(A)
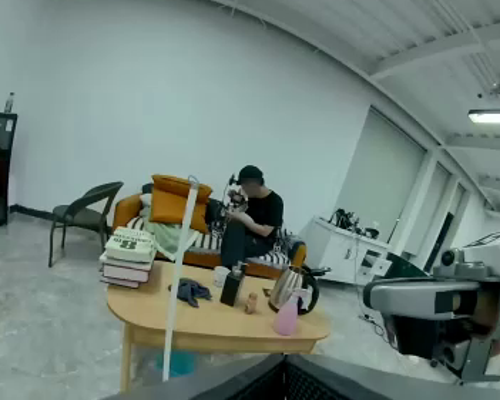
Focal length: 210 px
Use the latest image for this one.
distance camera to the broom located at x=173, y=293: 1.9 feet
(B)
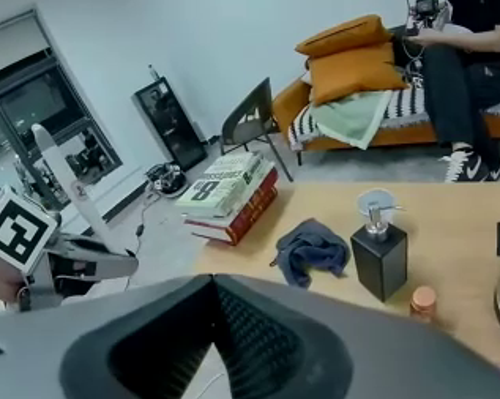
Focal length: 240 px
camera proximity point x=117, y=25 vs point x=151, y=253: point x=151, y=253
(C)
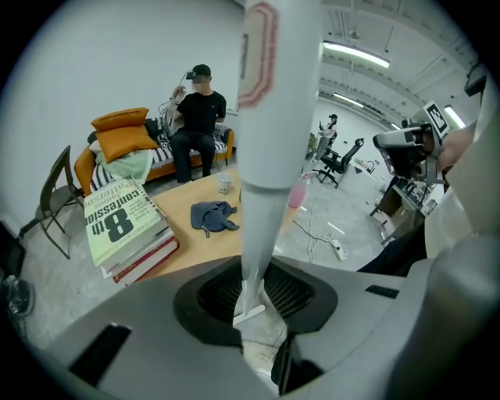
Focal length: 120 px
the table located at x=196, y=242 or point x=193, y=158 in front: the table located at x=196, y=242
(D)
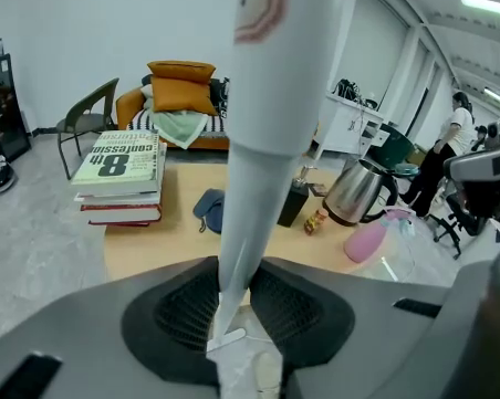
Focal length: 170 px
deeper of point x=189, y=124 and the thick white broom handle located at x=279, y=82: point x=189, y=124
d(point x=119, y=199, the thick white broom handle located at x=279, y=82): 1.2 feet
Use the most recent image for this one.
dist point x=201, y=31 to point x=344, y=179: 5.7 feet
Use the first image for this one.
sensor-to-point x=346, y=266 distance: 7.7 feet
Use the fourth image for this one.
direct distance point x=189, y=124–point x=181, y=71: 1.5 feet
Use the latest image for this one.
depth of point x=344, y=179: 1.7 feet
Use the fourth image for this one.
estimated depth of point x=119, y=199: 0.9 feet
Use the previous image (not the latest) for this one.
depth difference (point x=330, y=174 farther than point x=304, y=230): 4.0 feet
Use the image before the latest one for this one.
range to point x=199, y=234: 1.2 feet
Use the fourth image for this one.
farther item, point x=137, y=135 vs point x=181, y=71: point x=181, y=71
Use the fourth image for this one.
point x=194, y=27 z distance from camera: 3.3 feet
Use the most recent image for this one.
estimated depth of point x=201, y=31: 3.5 feet
